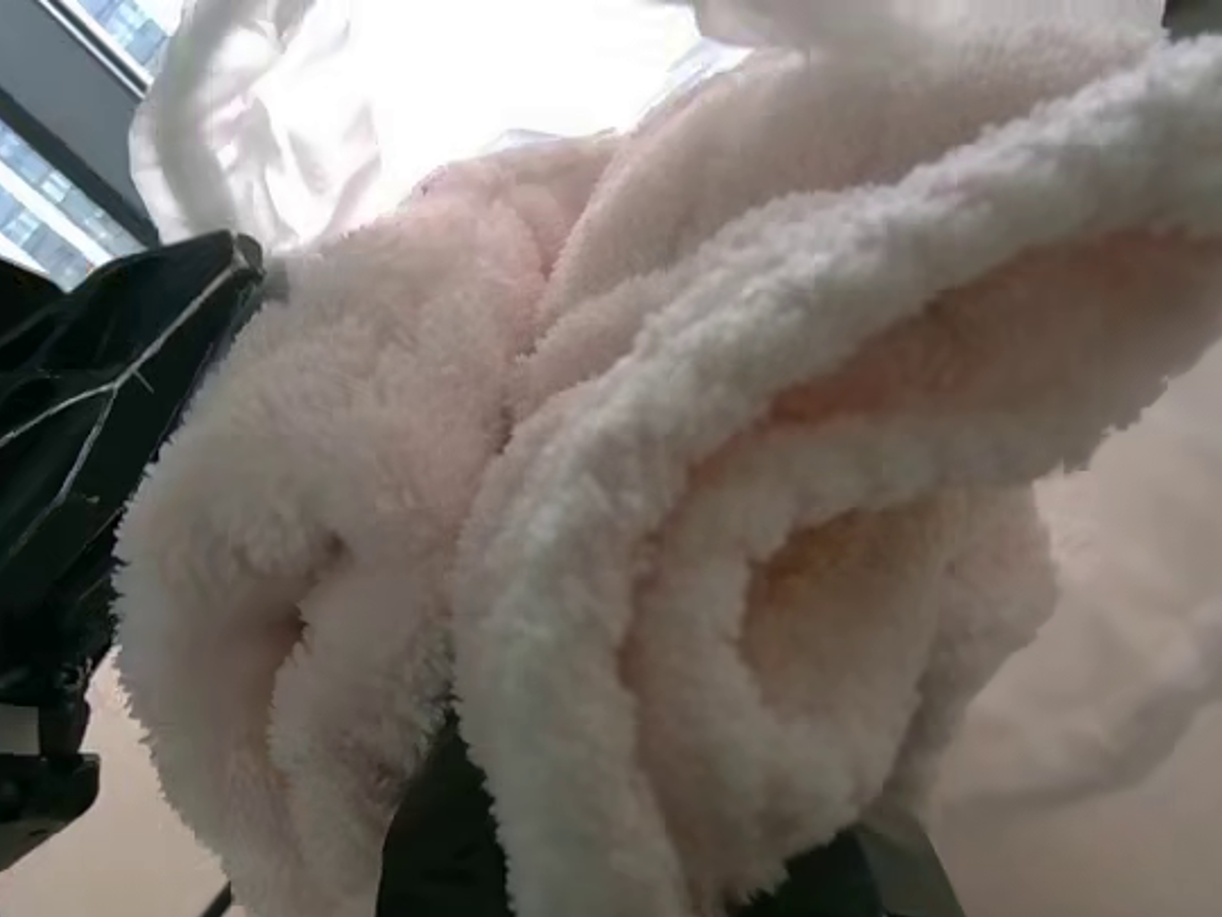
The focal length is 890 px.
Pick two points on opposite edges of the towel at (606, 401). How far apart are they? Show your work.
Physical size ≈ 6.8 cm
Endpoints: (342, 237), (1010, 653)
Size in the image = √((1010 - 342)² + (653 - 237)²) = 787 px
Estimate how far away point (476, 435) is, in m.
0.07
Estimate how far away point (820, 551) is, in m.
0.06
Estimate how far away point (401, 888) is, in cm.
6.0
